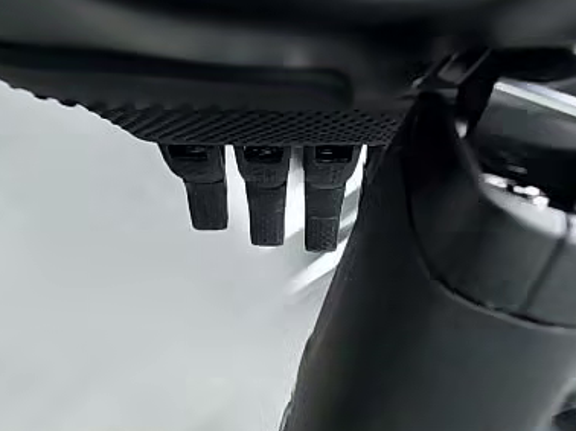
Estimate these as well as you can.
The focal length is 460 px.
From the viewpoint, the spot at pixel column 305, row 142 is farther than the spot at pixel column 317, row 47 by approximately 4.0 cm.
Seen from the camera, the spot at pixel column 560, row 52 lies at a depth of 5.5 cm.
The distance from the camera to the spot at pixel column 488, row 346 comes out to 6.5 cm.
